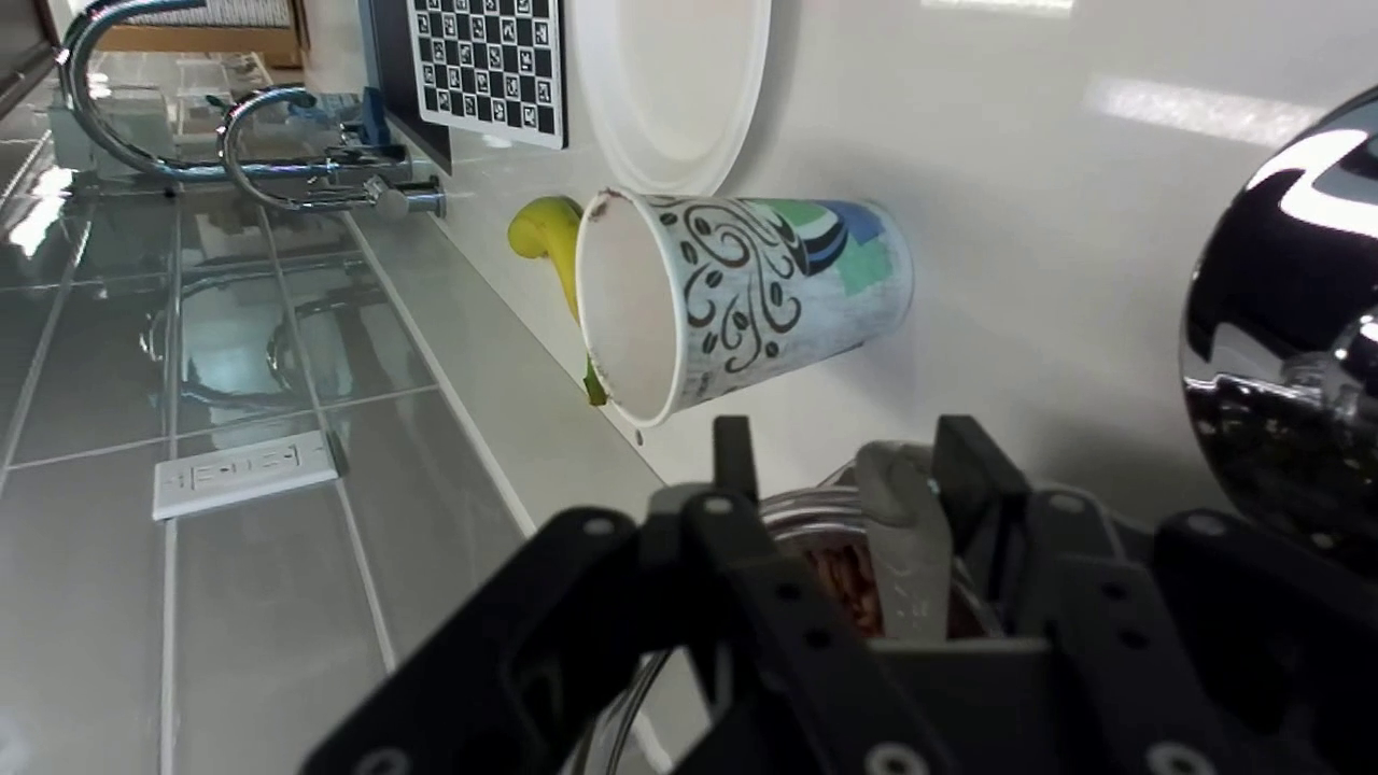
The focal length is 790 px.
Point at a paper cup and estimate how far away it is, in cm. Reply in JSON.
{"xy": [734, 289], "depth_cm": 25.7}
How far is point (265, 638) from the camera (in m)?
0.423
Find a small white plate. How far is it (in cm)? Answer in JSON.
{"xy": [672, 55], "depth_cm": 43.8}
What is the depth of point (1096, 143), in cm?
23.8
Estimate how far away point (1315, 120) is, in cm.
18.9
